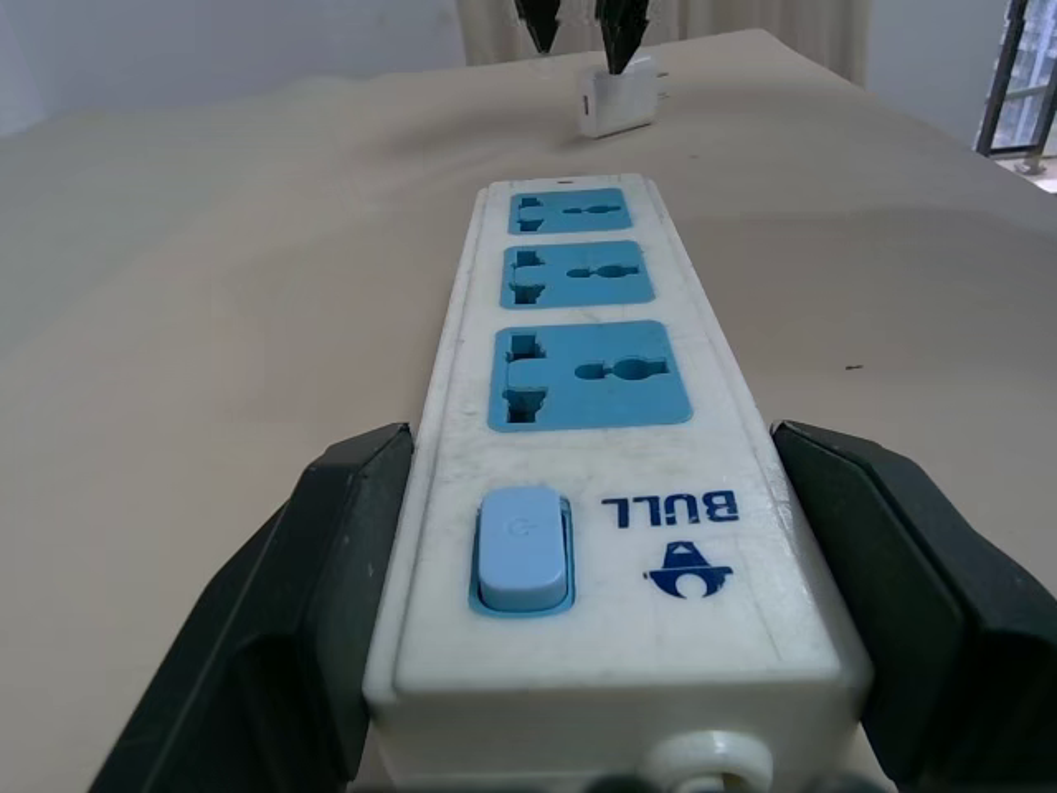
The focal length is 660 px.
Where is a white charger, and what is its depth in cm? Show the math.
Pixel: (618, 103)
Edge pixels: (579, 106), (657, 87)
Apparent size = √((657 - 579)² + (106 - 87)²) = 80 px
Real size ≈ 4.6 cm
Depth = focal length · real size / apparent size = 660 · 4.6 / 80 = 37.9 cm
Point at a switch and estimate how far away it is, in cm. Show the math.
Pixel: (522, 565)
Edge pixels: (477, 552), (566, 546)
Apparent size = √((566 - 477)² + (552 - 546)²) = 89 px
Real size ≈ 1.1 cm
Depth = focal length · real size / apparent size = 660 · 1.1 / 89 = 8.2 cm
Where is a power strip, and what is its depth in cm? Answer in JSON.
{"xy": [611, 602], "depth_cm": 7.6}
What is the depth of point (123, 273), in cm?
28.4
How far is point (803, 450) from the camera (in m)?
0.090
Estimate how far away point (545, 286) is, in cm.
15.2
